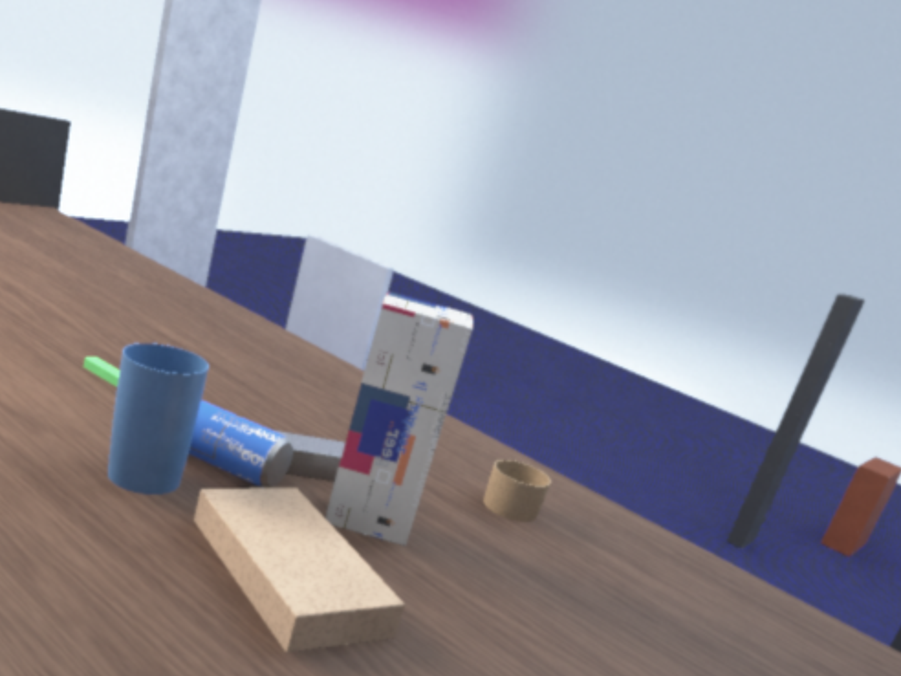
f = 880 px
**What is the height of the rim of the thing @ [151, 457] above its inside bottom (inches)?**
About 4.4 inches

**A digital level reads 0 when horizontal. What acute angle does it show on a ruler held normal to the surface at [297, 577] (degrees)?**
About 90 deg

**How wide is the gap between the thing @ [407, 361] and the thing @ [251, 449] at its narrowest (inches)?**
About 1.9 inches

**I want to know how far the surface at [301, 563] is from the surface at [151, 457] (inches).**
About 7.1 inches

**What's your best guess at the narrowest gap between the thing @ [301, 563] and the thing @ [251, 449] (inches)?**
About 1.6 inches

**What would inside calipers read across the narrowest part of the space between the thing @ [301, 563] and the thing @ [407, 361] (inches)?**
About 1.2 inches

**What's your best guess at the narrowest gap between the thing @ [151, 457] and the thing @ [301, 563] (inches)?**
About 1.9 inches

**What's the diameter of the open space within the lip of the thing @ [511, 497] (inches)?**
About 2.3 inches

